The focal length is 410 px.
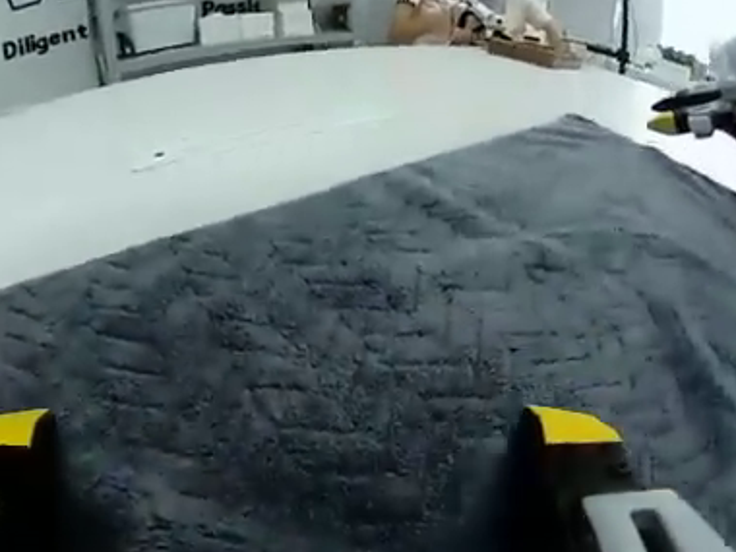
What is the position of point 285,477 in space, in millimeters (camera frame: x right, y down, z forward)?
(-22, 60, 110)

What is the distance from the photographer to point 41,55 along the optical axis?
1.51 metres

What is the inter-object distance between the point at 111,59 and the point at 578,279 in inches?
79.46

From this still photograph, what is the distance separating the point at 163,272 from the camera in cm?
18.2

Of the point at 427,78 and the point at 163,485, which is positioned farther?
the point at 427,78

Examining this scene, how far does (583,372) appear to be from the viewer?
0.492ft

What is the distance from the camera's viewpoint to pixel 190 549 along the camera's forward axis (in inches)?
3.38

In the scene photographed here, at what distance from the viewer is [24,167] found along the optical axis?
303 mm

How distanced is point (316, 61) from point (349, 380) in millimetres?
853

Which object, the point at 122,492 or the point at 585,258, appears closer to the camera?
the point at 122,492

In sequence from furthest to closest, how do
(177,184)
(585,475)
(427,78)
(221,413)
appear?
(427,78), (177,184), (221,413), (585,475)

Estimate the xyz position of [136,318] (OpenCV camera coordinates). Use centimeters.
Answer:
(-9.7, 2.0, 15.4)

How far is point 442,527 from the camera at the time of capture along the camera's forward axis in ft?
0.33

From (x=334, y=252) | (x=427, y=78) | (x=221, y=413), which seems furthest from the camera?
(x=427, y=78)

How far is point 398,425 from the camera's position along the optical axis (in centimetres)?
12.9

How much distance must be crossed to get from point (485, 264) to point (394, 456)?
0.12 meters

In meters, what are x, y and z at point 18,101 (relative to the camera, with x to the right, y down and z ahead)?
(-1.955, -0.978, 1.538)

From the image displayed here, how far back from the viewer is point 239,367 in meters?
0.14

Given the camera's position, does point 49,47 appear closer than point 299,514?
No

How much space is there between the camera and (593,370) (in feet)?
0.49

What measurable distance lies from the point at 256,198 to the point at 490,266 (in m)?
0.15

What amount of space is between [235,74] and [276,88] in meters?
0.20

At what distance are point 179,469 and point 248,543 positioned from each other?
3.2 centimetres
